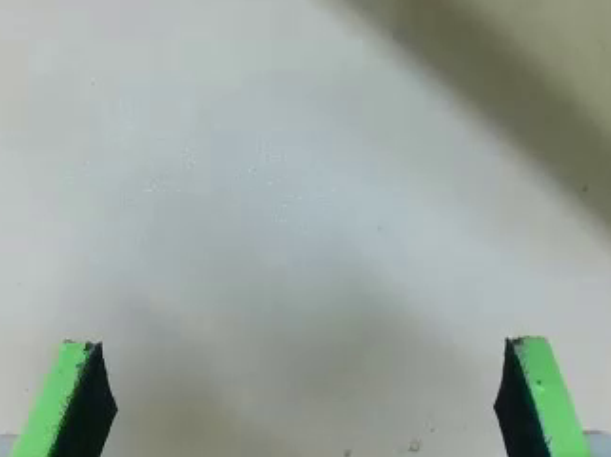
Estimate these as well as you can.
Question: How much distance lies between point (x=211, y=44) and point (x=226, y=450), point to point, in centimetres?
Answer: 15.0 cm.

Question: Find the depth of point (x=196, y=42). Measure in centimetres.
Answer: 24.3 cm.

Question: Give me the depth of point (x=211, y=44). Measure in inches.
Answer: 9.6 in.

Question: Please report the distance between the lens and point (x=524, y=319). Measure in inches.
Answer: 10.3 in.

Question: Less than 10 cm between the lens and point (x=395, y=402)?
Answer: Nope.

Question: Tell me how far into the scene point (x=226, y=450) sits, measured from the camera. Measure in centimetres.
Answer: 24.5 cm.

